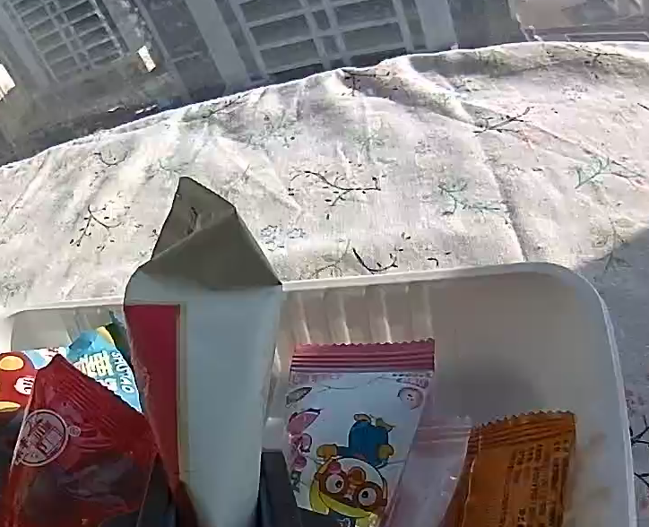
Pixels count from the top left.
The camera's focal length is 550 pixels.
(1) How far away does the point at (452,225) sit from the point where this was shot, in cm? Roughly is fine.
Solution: The point at (452,225) sits about 25 centimetres away.
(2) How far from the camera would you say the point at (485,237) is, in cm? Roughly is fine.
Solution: Maybe 24 centimetres.
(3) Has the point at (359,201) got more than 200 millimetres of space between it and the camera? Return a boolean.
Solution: true
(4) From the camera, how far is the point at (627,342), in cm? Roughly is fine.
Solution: Approximately 18 centimetres.
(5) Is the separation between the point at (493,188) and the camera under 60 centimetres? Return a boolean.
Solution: true
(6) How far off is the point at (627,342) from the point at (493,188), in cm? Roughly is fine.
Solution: About 11 centimetres apart.
